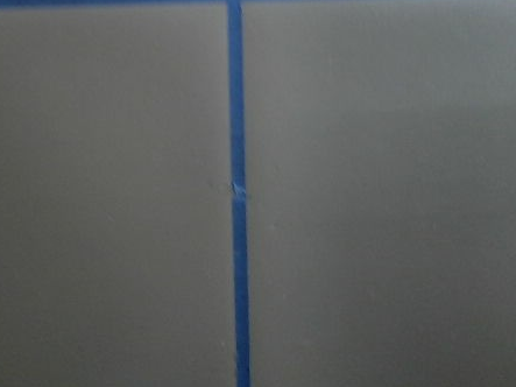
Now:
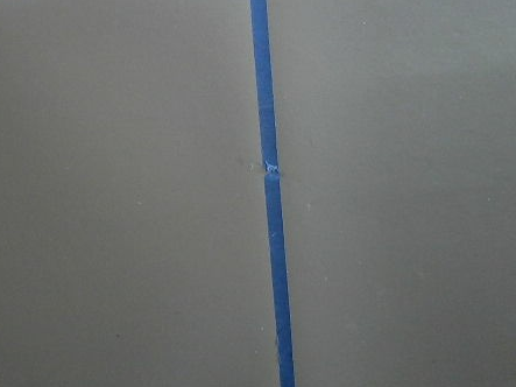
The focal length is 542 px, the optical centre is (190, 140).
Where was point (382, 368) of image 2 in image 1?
[333, 384]
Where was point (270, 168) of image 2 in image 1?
[238, 190]
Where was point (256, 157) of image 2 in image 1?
[225, 180]
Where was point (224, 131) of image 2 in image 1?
[197, 154]
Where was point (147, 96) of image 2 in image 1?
[126, 118]
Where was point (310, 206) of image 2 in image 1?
[273, 229]
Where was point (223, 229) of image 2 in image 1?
[191, 247]
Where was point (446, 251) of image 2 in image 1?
[394, 275]
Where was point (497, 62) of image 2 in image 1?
[444, 105]
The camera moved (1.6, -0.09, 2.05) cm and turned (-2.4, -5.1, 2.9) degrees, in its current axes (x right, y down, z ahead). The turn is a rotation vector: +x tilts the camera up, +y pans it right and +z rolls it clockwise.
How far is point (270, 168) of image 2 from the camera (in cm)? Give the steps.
In image 1: (238, 190)
Lens distortion: small
With the camera's turn undone = (238, 190) rotated by (2.4, 5.1, -2.9) degrees = (289, 164)
Disparity in x = 289 − 270 = 19 px
Pixels from centre = 289 − 190 = 99 px
Depth = (focal length × move right − pixels from centre × move ahead) / disparity = (542 × 1.6 − 99 × 2.05) / 19 = (867.2 − 202.95) / 19 = 664.25 / 19 = 35.0 cm
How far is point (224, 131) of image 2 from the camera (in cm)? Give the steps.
In image 1: (197, 154)
Lens distortion: small
With the camera's turn undone = (197, 154) rotated by (2.4, 5.1, -2.9) degrees = (246, 130)
Disparity in x = 246 − 224 = 22 px
Pixels from centre = 246 − 190 = 56 px
Depth = (focal length × move right − pixels from centre × move ahead) / disparity = (542 × 1.6 − 56 × 2.05) / 22 = (867.2 − 114.8) / 22 = 752.4 / 22 = 34.2 cm
